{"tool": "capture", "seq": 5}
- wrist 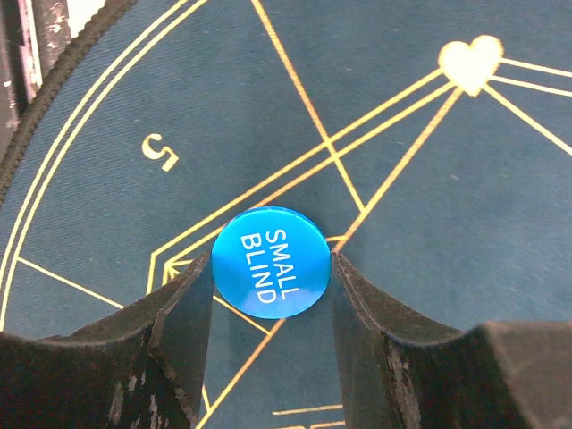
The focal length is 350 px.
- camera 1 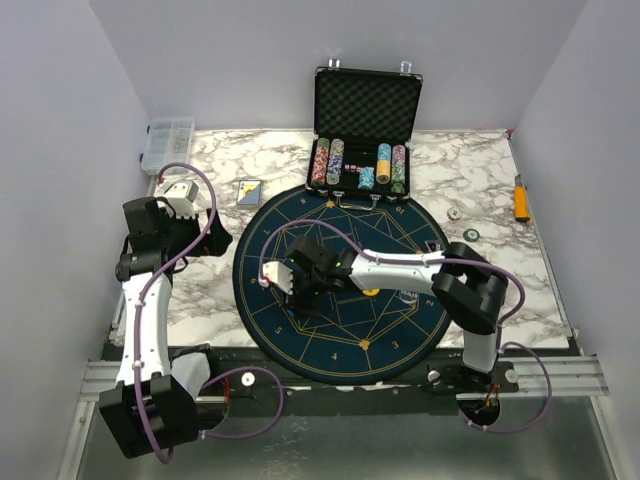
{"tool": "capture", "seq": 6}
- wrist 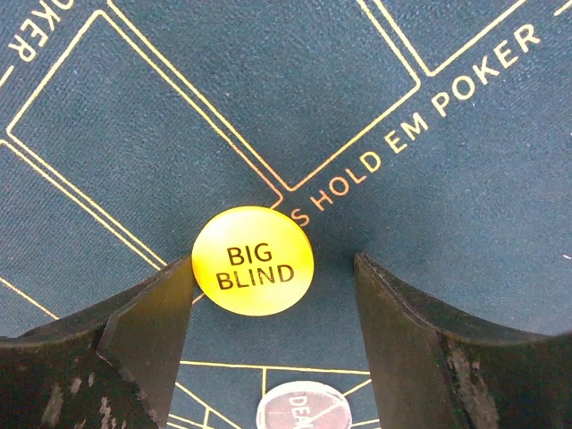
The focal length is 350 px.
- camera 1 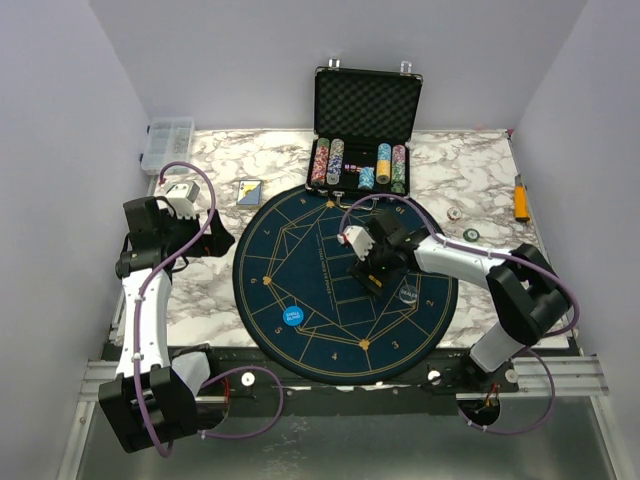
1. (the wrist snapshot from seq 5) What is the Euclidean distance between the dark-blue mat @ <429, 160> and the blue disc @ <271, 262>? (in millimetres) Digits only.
81
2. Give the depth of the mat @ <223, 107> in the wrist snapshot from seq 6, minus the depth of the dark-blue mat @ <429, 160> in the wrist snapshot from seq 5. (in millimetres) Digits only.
-27
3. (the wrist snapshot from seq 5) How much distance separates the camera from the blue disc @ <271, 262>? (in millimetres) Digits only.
138
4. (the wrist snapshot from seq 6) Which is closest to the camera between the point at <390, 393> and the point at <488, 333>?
point at <488, 333>
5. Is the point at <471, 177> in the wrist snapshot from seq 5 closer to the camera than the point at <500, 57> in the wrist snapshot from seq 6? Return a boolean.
false
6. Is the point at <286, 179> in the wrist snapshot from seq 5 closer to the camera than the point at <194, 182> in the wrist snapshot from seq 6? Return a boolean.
false
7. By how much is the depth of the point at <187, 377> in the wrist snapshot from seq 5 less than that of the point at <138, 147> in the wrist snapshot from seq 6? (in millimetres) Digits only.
36
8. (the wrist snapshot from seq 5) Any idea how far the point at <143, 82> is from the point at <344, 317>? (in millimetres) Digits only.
128
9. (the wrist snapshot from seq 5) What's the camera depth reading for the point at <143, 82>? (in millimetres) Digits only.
151
